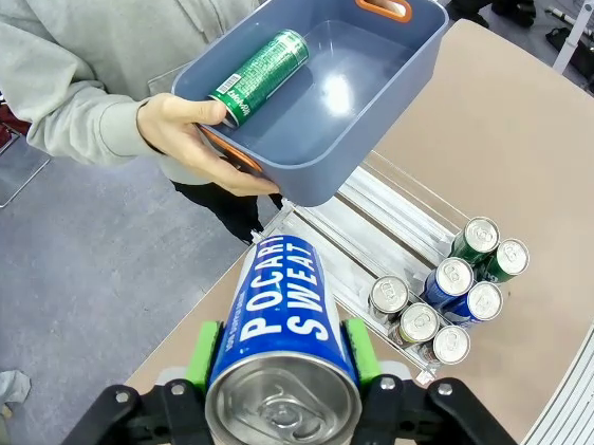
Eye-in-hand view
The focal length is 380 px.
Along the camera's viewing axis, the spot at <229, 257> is 1.61 metres out.
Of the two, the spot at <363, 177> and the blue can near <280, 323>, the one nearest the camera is the blue can near <280, 323>.
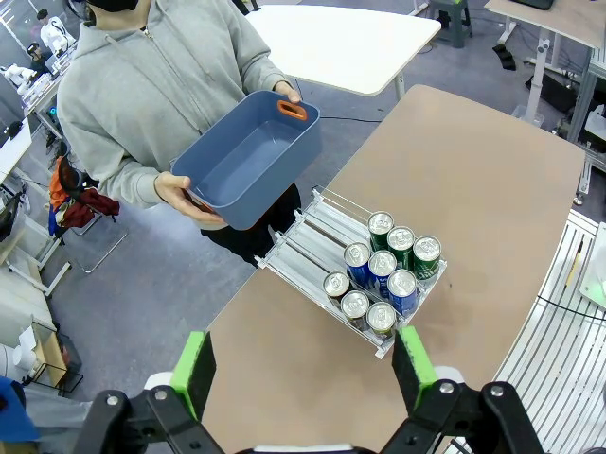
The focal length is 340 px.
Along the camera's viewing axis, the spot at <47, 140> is 3.88 metres out.
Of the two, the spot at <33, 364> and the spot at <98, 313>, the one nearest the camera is the spot at <33, 364>.
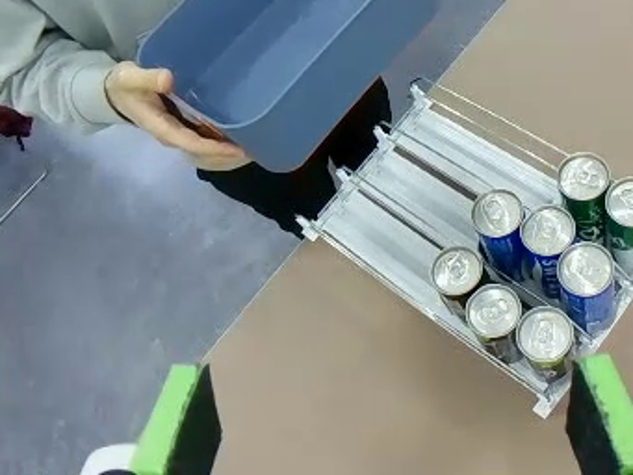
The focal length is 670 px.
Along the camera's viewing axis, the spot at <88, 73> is 0.66 metres out.
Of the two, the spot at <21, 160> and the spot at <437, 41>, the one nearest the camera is the spot at <437, 41>.
